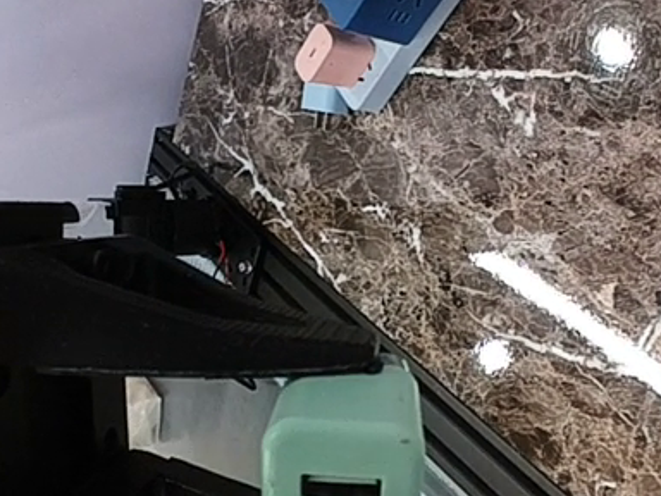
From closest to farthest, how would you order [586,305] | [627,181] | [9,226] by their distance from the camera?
[9,226] < [627,181] < [586,305]

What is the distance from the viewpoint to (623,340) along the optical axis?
1.017 feet

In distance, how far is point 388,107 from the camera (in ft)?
1.471

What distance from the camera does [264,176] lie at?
23.03 inches

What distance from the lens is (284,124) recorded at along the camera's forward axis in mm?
554

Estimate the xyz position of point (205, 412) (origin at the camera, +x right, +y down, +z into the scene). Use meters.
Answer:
(-0.158, 0.207, 0.716)

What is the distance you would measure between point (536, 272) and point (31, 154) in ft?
2.062

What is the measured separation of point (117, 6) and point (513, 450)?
2.143 ft

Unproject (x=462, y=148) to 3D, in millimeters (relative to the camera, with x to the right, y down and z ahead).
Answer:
(91, -68, 396)

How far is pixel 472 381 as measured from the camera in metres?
0.397

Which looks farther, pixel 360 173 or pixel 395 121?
pixel 360 173

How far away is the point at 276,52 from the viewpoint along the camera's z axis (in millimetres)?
561

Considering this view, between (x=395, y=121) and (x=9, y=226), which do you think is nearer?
(x=9, y=226)

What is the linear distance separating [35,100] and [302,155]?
1.236ft

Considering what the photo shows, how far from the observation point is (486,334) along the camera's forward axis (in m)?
0.388

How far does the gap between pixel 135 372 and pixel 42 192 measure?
722mm

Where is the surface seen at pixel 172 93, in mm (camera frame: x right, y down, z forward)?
(-216, -211, 772)

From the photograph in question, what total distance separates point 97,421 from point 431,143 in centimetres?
32.7

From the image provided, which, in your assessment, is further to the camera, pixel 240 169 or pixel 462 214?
pixel 240 169

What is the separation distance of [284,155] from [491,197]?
238 millimetres

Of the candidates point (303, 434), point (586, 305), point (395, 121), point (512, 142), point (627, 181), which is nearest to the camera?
point (303, 434)

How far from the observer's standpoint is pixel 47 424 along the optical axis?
12.4 centimetres

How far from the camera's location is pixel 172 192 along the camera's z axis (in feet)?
2.359
